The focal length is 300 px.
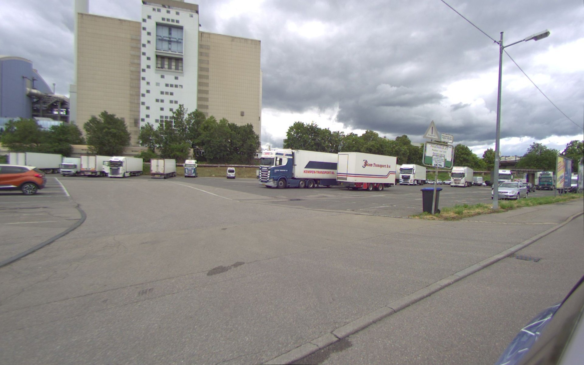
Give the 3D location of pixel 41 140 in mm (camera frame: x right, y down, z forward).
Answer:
(-58677, -8717, 71914)

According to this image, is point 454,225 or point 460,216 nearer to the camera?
point 454,225

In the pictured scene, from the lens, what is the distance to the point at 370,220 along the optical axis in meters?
9.53

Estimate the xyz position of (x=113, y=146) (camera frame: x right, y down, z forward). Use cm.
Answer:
(-4553, -813, 7860)

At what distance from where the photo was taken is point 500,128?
14197 mm

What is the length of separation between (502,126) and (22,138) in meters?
92.8

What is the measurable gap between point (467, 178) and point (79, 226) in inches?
2580

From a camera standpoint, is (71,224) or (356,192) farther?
(356,192)

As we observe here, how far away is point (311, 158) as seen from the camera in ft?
108

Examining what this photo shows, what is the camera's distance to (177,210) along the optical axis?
11286 mm

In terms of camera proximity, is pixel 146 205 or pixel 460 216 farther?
pixel 146 205

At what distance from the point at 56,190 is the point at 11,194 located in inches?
114

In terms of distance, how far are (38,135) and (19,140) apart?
515 cm

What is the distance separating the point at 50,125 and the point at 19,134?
6.41 meters

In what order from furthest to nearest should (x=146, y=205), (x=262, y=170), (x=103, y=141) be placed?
1. (x=103, y=141)
2. (x=262, y=170)
3. (x=146, y=205)

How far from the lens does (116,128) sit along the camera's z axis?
254 feet

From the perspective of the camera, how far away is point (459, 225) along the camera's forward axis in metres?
9.50

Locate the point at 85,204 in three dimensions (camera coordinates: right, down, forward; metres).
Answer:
(-8.81, 1.06, 13.13)

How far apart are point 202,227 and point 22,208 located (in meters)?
8.43

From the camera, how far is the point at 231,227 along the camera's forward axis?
25.5 feet

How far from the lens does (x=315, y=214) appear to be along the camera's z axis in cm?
1037

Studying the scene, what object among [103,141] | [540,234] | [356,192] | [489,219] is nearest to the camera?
[540,234]

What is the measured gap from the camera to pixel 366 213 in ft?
37.3
